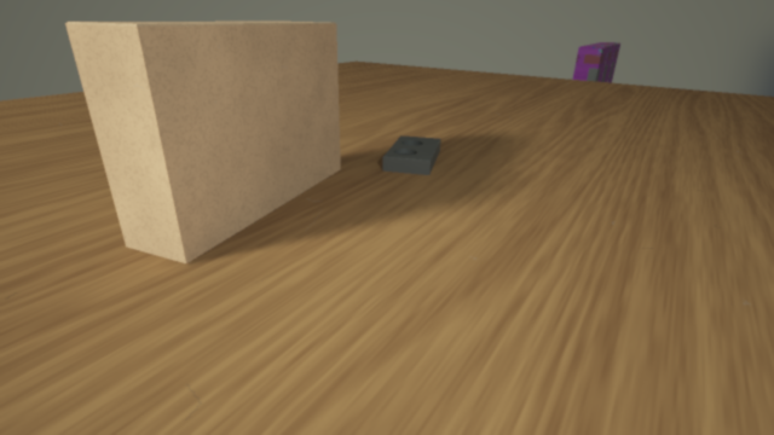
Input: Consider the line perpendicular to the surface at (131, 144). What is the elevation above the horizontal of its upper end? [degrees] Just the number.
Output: 0
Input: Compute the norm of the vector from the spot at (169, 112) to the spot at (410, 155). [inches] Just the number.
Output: 8
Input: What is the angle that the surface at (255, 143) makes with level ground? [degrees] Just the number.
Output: 90
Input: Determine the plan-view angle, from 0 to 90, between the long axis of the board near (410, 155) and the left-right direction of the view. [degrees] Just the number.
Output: 77
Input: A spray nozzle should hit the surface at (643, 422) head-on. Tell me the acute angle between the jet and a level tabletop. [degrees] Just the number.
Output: 90
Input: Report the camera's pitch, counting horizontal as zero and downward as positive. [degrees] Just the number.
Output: 25
